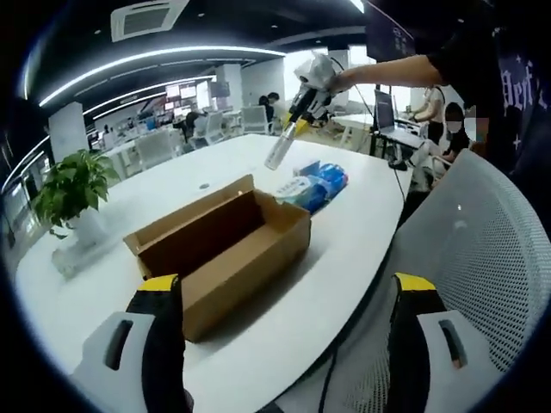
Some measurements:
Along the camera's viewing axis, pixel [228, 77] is 533.6 cm out.
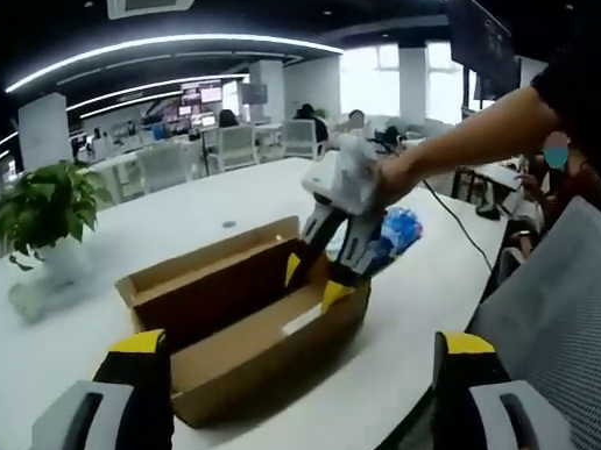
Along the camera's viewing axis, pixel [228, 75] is 584.3 cm out.
